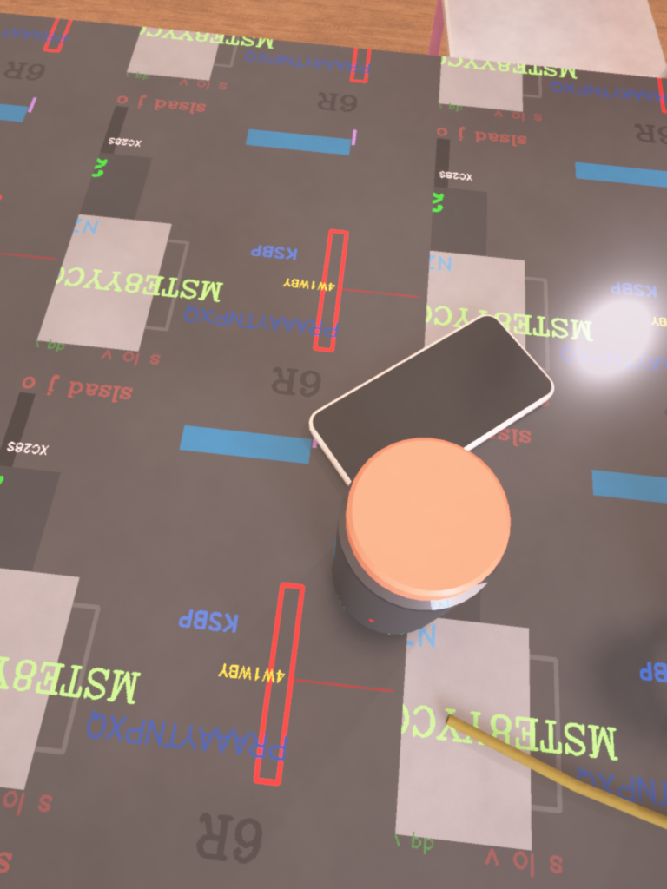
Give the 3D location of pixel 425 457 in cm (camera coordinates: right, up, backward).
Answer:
(3.9, -0.6, -26.2)

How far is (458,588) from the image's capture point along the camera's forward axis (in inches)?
9.55

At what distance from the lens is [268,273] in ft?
1.516

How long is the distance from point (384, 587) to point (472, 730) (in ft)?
0.475

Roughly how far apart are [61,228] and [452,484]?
15.03 inches

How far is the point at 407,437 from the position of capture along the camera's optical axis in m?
0.406

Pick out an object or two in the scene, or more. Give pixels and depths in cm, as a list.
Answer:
- phone (435, 397): 41.7 cm

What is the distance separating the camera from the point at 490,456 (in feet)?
1.349

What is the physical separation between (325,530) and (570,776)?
0.192 metres

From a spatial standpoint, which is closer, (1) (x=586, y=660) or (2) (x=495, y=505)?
(2) (x=495, y=505)

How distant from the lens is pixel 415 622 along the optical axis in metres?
0.304

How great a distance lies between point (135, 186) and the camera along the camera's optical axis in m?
0.490

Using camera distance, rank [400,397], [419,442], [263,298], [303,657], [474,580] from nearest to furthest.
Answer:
[474,580], [419,442], [303,657], [400,397], [263,298]

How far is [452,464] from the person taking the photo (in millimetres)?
262

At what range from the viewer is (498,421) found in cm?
41.2

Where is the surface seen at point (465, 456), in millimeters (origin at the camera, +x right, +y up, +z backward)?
(56, -5, -263)

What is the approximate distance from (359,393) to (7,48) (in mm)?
457

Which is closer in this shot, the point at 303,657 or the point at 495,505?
the point at 495,505
